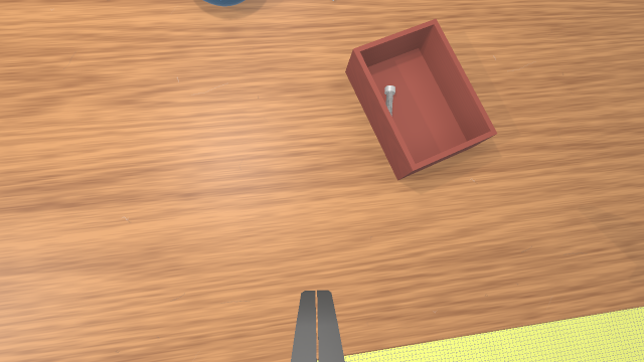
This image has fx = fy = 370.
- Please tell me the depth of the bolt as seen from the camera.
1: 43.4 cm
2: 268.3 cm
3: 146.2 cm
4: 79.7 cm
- 1
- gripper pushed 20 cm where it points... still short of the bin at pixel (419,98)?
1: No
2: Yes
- 2
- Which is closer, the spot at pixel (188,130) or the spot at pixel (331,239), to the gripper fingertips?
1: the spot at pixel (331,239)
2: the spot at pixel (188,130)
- 1
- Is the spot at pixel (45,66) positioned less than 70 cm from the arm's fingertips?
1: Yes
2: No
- 1
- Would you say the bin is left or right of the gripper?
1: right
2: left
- 1
